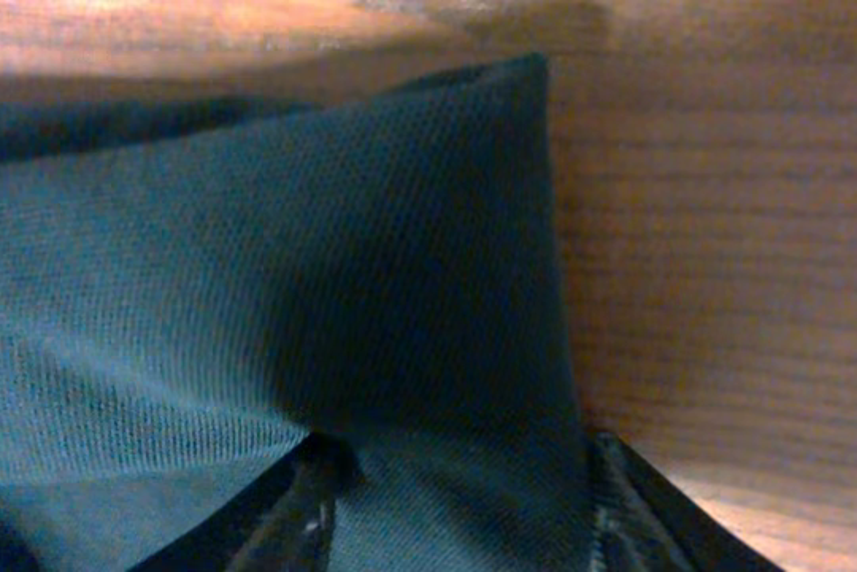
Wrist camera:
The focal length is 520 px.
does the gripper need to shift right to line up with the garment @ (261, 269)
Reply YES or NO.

NO

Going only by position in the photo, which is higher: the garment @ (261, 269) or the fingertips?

the garment @ (261, 269)

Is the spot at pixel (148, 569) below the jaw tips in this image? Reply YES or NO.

YES

